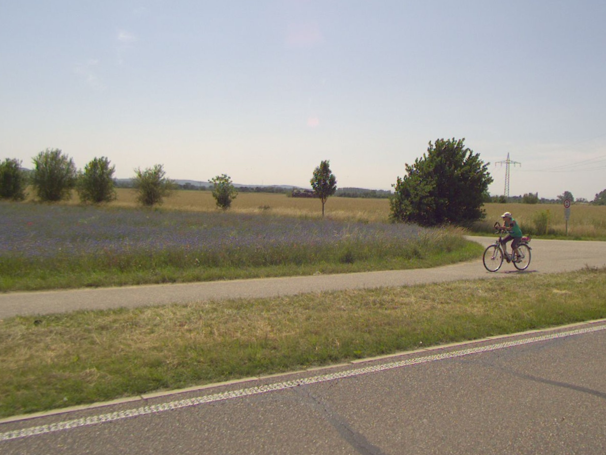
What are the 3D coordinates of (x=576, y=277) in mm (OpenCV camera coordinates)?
(6144, 1080, 11042)

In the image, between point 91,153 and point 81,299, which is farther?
point 91,153

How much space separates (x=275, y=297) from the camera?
26.5 ft

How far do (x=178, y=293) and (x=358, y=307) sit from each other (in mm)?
3141

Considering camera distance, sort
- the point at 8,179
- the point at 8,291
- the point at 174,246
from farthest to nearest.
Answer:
the point at 8,179 > the point at 174,246 > the point at 8,291

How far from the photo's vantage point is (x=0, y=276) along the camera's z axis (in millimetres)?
9491

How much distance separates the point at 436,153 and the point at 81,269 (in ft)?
99.2

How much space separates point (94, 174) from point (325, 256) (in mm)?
44922

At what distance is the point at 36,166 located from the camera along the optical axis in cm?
5401

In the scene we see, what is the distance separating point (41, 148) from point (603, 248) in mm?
54109

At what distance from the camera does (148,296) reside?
8546 mm

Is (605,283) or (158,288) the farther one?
(605,283)

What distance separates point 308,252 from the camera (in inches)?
539

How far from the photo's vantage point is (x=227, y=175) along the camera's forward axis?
1821 inches

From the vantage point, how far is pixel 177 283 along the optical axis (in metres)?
10.1

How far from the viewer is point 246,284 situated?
9.96 metres

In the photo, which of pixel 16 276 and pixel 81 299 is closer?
pixel 81 299

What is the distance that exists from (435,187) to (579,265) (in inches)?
943

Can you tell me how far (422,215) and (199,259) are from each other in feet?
90.5

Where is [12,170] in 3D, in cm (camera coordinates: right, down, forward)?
(-3302, -624, 5830)

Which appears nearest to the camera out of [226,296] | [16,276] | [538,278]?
[226,296]

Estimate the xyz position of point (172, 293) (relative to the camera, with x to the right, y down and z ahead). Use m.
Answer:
(-2.25, 1.09, 8.84)

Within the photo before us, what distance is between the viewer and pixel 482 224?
34733 mm
